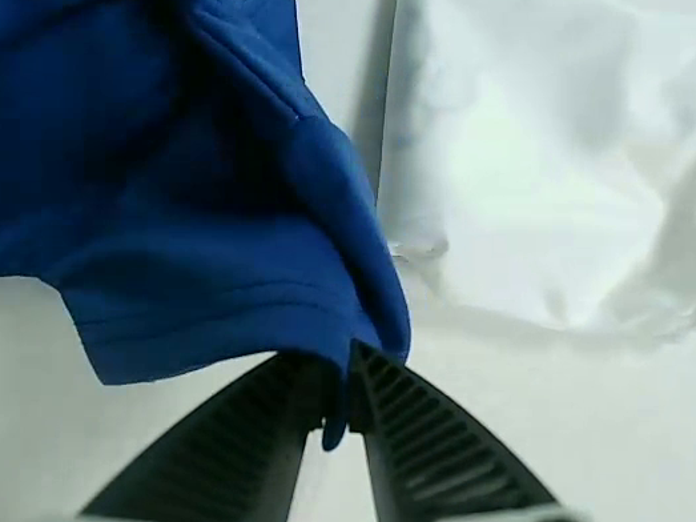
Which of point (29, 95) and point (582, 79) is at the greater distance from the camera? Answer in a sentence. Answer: Point (582, 79) is further.
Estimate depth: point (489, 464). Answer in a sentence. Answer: Point (489, 464) sits about 91 millimetres away.
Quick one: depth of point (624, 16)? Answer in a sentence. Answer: I'd say 238 millimetres.
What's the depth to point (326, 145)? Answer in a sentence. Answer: Point (326, 145) sits about 155 millimetres away.
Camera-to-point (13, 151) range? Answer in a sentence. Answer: It's 185 millimetres away.
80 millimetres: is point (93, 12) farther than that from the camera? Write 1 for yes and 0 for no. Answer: 1
